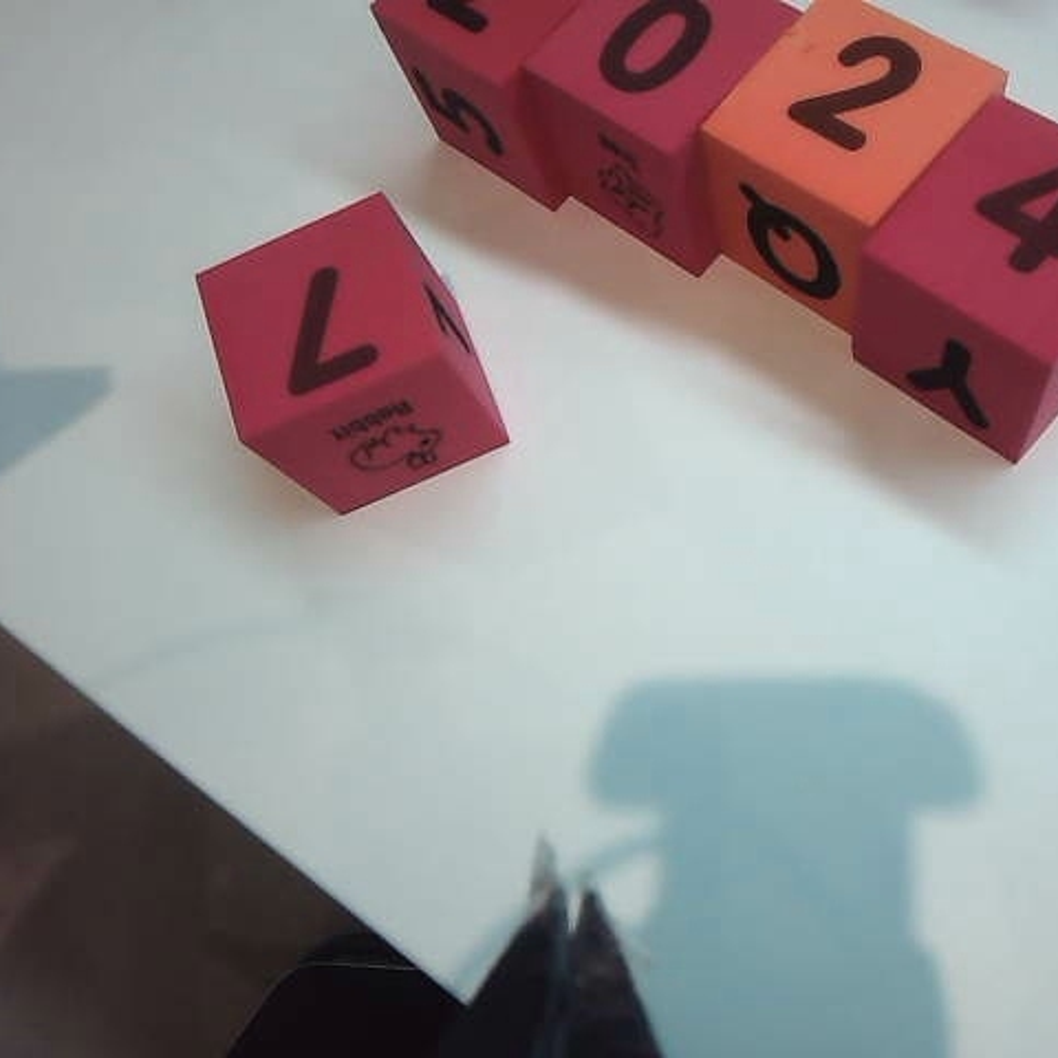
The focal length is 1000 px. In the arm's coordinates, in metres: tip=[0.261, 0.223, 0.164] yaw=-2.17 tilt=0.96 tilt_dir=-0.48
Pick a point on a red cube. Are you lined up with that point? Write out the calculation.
Red cube: pixel (629, 76)
Going straight down, the gripper lands at: (726, 936)
Error right in the picture ≈ -0.017 m
Error up in the picture ≈ 0.194 m
Picture right, in the arm's axes = (cos(yaw), sin(yaw)) = (cos(-2.17), sin(-2.17)) = (-0.564, -0.826)
Picture up, in the arm's axes = (-sin(yaw), cos(yaw)) = (0.826, -0.564)
Move = error right · picture right + error up · picture up = -0.017 · (-0.564, -0.826) + 0.194 · (0.826, -0.564) = (0.170, -0.095) m
Target = tip + move = (0.261, 0.223) + (0.170, -0.095) = (0.431, 0.128) m
Length of the move = √(0.170² + (-0.095)²) = 0.195 m
Lined up (within 0.02 m)? 0.195 ≥ 0.02, so no
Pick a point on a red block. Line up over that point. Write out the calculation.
Red block: pixel (349, 364)
Going straight down, the gripper lands at: (726, 936)
Error right in the picture ≈ -0.081 m
Error up in the picture ≈ 0.119 m
Picture right, in the arm's axes = (cos(yaw), sin(yaw)) = (cos(-2.17), sin(-2.17)) = (-0.564, -0.826)
Picture up, in the arm's axes = (-sin(yaw), cos(yaw)) = (0.826, -0.564)
Move = error right · picture right + error up · picture up = -0.081 · (-0.564, -0.826) + 0.119 · (0.826, -0.564) = (0.144, 0.000) m
Target = tip + move = (0.261, 0.223) + (0.144, 0.000) = (0.405, 0.223) m
Length of the move = √(0.144² + 0.000²) = 0.144 m
Lined up already (within 0.02 m)? 0.144 ≥ 0.02, so no
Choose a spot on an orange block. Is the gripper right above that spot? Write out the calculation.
Orange block: pixel (849, 109)
Going straight down, the gripper lands at: (726, 936)
Error right in the picture ≈ 0.035 m
Error up in the picture ≈ 0.176 m
Picture right, in the arm's axes = (cos(yaw), sin(yaw)) = (cos(-2.17), sin(-2.17)) = (-0.564, -0.826)
Picture up, in the arm's axes = (-sin(yaw), cos(yaw)) = (0.826, -0.564)
Move = error right · picture right + error up · picture up = 0.035 · (-0.564, -0.826) + 0.176 · (0.826, -0.564) = (0.126, -0.128) m
Target = tip + move = (0.261, 0.223) + (0.126, -0.128) = (0.387, 0.095) m
Length of the move = √(0.126² + (-0.128)²) = 0.180 m
Lined up (within 0.02 m)? 0.180 ≥ 0.02, so no
